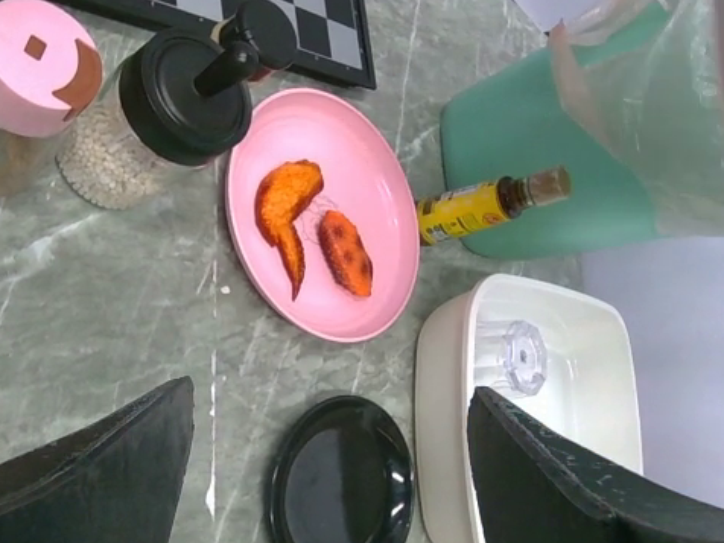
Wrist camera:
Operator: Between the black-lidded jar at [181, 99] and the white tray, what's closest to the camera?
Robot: the black-lidded jar
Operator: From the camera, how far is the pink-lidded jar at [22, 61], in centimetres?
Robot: around 23.3cm
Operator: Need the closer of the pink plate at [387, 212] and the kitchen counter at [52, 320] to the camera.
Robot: the kitchen counter
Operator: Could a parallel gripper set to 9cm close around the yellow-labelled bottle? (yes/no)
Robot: yes
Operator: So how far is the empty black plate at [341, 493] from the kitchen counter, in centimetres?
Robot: around 24.3cm
